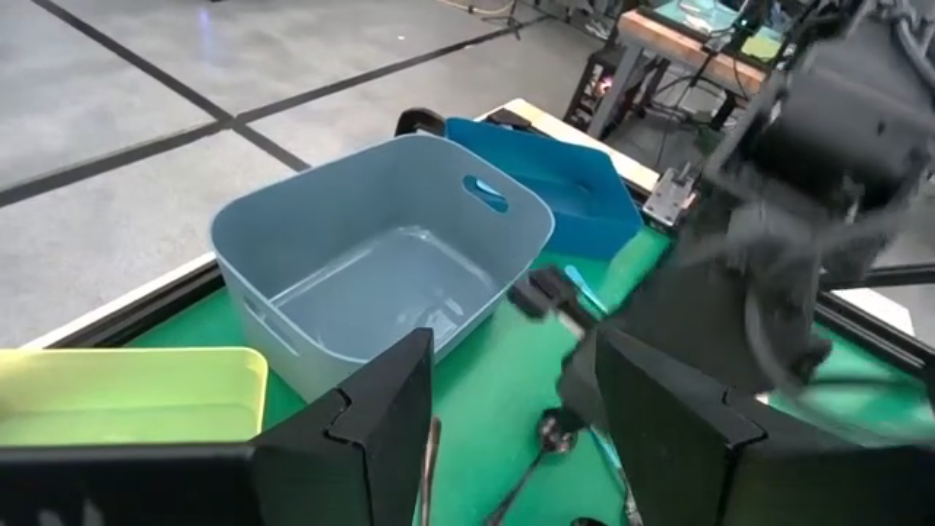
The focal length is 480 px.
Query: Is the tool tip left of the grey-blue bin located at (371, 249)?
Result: No.
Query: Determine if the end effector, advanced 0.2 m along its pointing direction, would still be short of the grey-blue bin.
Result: Yes.
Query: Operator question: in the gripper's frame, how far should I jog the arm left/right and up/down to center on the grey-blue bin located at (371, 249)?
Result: Left: 0.122 m and down: 0.103 m.
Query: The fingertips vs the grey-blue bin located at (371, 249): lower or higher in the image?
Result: Lower.
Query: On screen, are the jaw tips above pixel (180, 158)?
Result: No.
